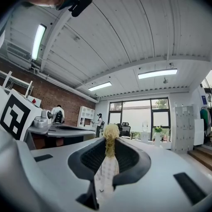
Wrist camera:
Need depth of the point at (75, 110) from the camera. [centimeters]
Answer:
340.9
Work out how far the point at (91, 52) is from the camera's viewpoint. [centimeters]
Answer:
141.4
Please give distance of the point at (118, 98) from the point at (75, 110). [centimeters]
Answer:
262.6
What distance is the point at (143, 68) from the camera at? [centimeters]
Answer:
162.2
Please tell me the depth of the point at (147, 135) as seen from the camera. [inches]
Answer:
82.9
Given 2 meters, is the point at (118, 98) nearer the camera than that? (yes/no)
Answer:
no
